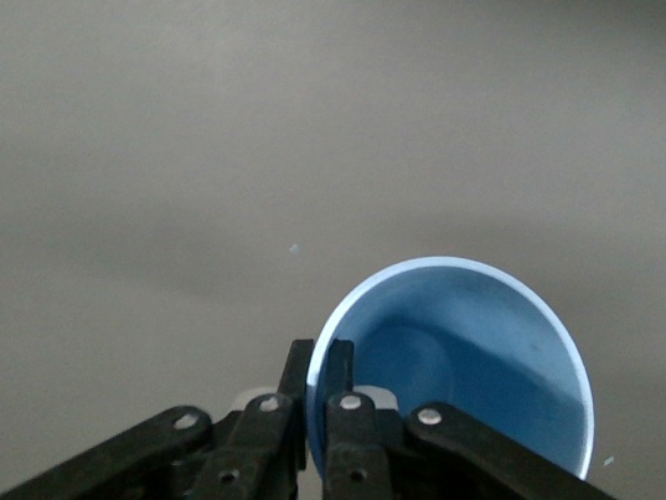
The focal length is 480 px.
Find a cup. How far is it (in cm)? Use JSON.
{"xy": [475, 364], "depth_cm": 19.2}
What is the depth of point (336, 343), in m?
0.158
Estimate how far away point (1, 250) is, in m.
0.494
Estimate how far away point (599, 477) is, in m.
0.519
